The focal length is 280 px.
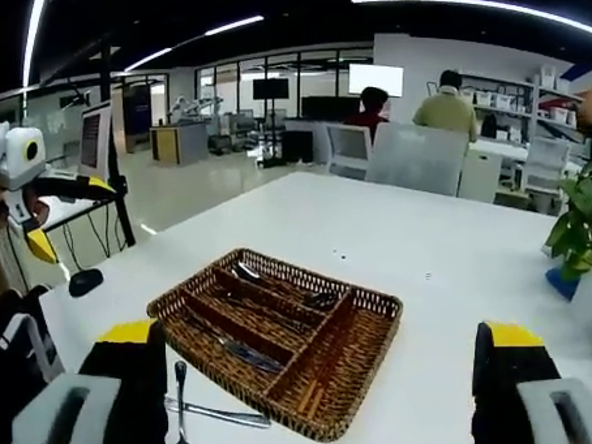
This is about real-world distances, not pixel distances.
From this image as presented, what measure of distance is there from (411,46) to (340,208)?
18.003ft

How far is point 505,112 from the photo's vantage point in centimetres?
358.3

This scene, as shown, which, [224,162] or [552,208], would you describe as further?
[224,162]

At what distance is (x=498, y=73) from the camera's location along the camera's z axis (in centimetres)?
355.0

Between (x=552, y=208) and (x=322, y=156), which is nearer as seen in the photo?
(x=552, y=208)

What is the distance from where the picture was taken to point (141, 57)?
16.602 feet

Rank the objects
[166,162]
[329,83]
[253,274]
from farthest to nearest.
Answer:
1. [329,83]
2. [166,162]
3. [253,274]

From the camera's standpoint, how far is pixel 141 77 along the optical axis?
5.606 metres

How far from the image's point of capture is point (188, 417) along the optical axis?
276 mm

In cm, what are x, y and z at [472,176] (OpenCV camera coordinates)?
(177.0, -43.9, 233.9)

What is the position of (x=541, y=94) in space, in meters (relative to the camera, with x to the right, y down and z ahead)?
(4.337, -2.209, 3.011)

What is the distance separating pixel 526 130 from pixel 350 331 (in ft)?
17.936

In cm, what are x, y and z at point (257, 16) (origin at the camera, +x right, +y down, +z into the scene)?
(-76.2, -361.6, 385.8)

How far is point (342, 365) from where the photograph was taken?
35.6 cm

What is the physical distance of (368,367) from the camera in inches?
13.67

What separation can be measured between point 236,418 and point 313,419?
0.320 feet

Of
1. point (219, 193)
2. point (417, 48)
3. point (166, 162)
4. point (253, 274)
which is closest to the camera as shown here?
point (253, 274)

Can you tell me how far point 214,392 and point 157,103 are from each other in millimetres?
7371

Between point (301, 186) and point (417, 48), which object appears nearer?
point (301, 186)

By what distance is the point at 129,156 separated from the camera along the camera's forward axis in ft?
20.911

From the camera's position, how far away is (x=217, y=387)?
32.8 centimetres

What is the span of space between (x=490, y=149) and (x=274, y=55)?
17.401 ft

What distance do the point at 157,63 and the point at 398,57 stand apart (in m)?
5.850
